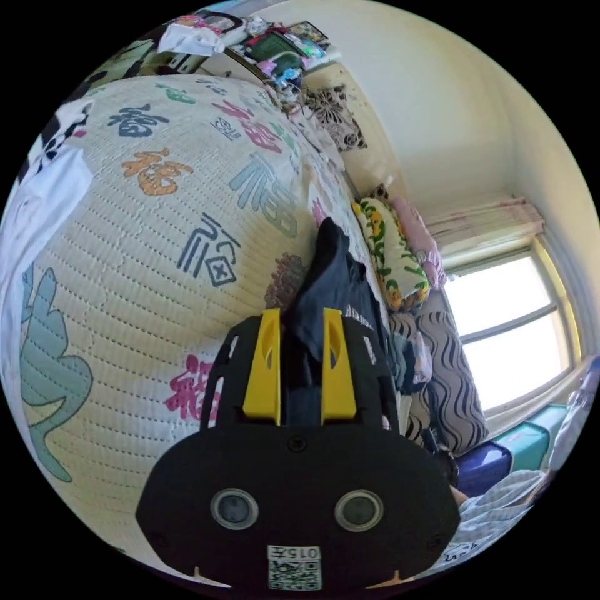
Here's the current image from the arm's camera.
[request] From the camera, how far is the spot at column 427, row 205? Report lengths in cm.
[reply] 149.4 cm.
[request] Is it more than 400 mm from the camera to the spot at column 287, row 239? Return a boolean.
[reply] False
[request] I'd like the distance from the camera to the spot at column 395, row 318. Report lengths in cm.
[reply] 112.1 cm.
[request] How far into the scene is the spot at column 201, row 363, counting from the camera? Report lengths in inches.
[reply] 4.2 in.
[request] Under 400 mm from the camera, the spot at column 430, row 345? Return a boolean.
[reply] False
